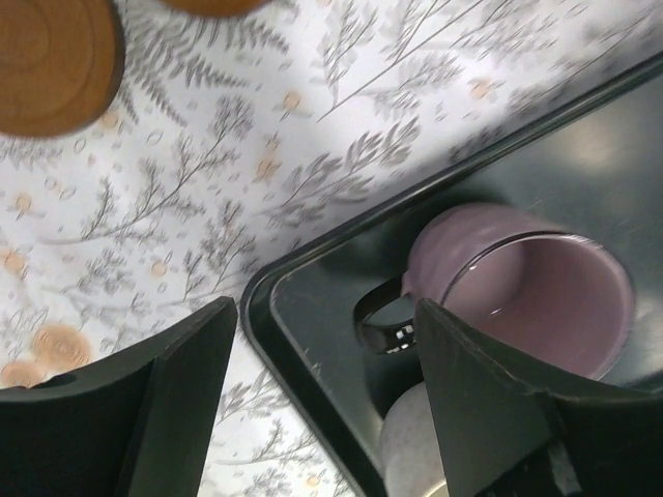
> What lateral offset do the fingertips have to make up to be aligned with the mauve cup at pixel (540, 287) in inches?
Right: 5.0 inches.
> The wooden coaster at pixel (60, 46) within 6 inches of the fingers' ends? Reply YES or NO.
NO.
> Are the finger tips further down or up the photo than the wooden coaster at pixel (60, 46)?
Down.
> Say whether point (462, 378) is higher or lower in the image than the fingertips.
Lower.
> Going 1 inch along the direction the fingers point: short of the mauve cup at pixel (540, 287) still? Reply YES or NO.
YES.
